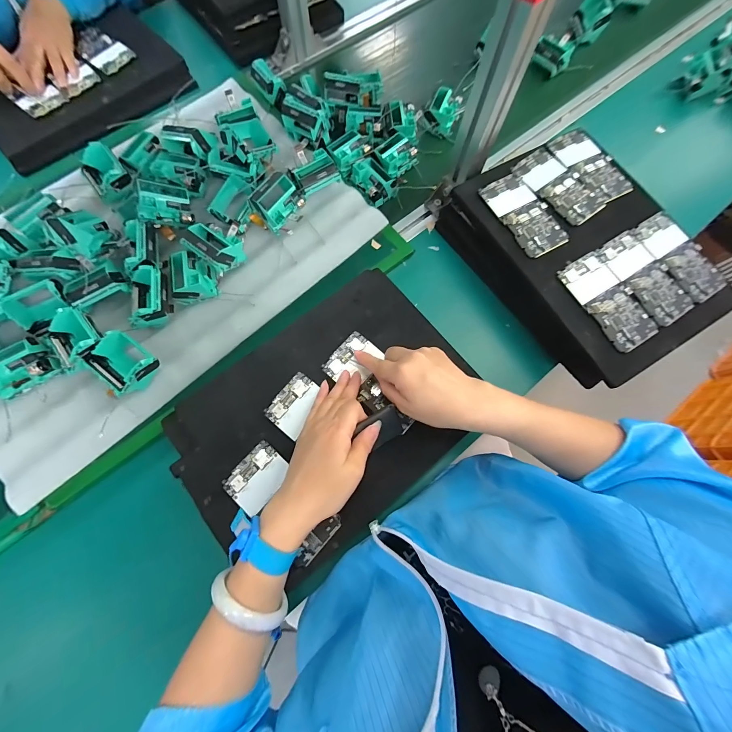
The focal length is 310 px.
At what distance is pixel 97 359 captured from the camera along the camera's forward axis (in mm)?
392

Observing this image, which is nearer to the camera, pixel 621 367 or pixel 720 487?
pixel 720 487

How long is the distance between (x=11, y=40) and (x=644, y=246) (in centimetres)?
103.2

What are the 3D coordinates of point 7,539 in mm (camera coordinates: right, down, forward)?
(-412, 200, 355)

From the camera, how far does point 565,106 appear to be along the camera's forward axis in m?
0.577

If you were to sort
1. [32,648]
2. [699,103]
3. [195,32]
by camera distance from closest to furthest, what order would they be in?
[32,648] < [699,103] < [195,32]

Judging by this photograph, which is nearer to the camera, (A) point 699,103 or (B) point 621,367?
(B) point 621,367

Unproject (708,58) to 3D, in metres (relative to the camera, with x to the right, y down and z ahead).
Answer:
(0.591, -0.531, 0.534)

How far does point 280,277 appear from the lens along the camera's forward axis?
0.448 metres

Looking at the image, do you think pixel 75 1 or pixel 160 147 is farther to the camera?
pixel 75 1

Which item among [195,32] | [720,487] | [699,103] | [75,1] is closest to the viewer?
[720,487]

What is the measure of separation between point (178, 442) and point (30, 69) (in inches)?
25.80

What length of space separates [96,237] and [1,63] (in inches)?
13.76

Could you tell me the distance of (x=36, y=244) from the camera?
0.430 m

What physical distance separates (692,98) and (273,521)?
0.983m

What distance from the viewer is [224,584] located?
0.878 ft

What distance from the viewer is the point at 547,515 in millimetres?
267

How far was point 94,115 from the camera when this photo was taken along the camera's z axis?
1.707 feet

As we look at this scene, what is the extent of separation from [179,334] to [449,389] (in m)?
0.363

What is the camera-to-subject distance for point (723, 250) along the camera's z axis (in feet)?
2.805

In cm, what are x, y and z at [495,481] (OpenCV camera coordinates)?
(14.3, 12.7, 34.1)

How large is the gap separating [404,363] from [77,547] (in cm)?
46.1

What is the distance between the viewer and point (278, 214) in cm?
44.1
